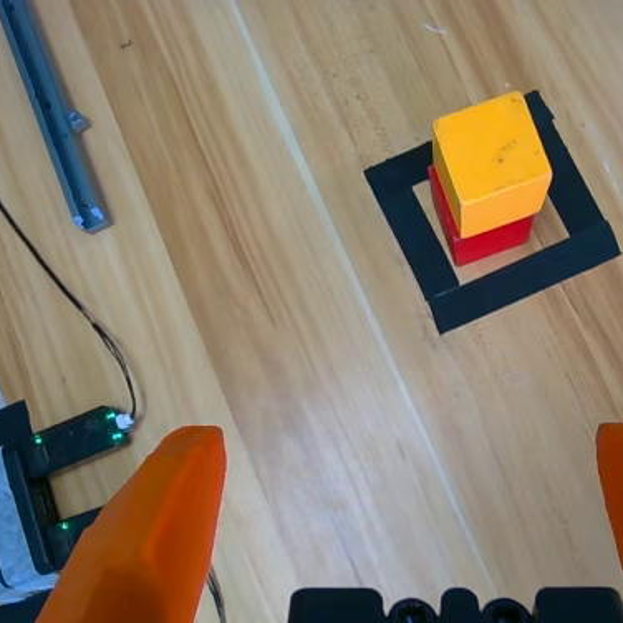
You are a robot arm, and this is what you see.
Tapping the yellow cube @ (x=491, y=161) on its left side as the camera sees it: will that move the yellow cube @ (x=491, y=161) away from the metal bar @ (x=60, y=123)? yes
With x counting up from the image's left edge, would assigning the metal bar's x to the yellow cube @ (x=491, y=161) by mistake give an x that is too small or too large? too small
